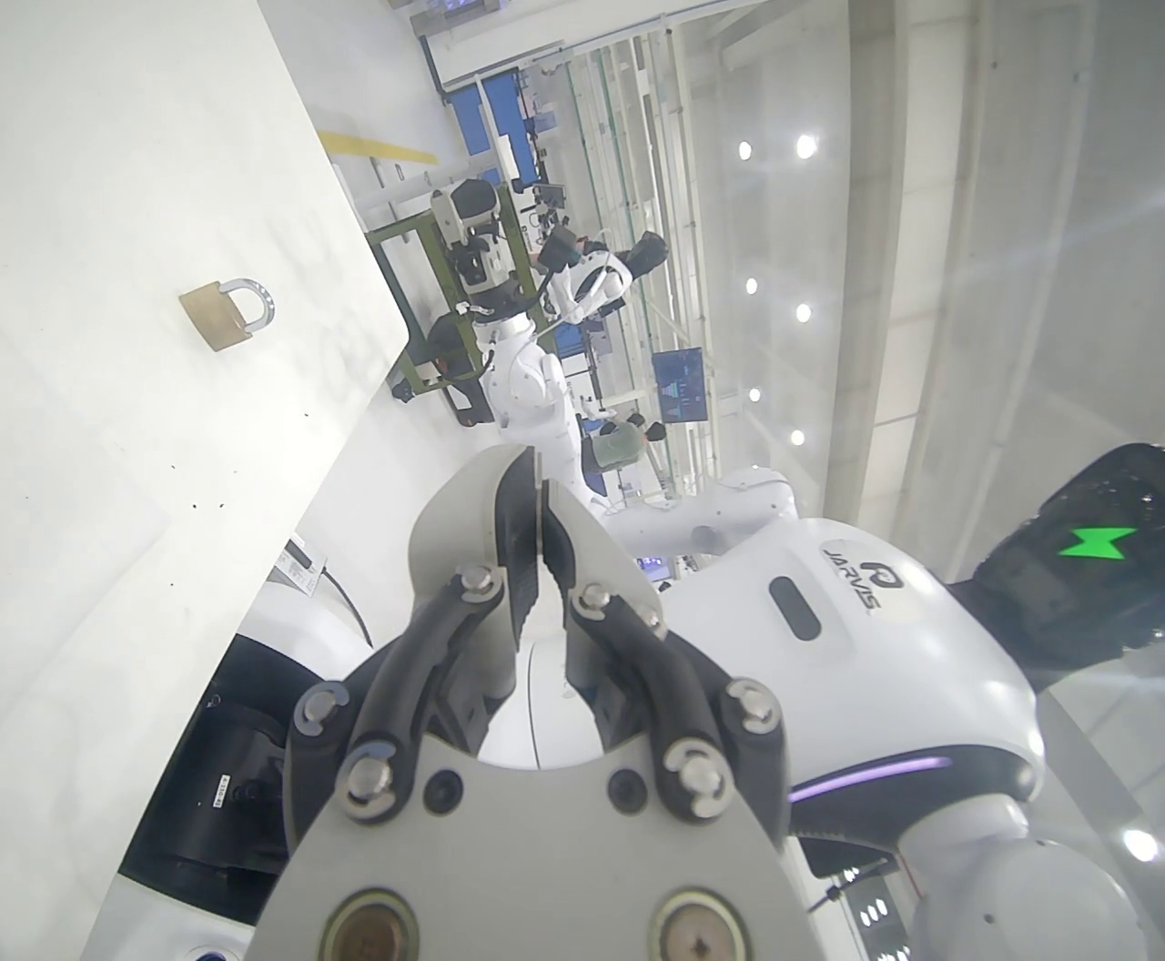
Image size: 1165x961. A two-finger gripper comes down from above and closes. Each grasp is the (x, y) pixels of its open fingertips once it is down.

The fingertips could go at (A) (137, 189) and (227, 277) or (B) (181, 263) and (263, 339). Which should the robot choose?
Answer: B

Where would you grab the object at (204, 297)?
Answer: [[201, 272], [248, 347]]

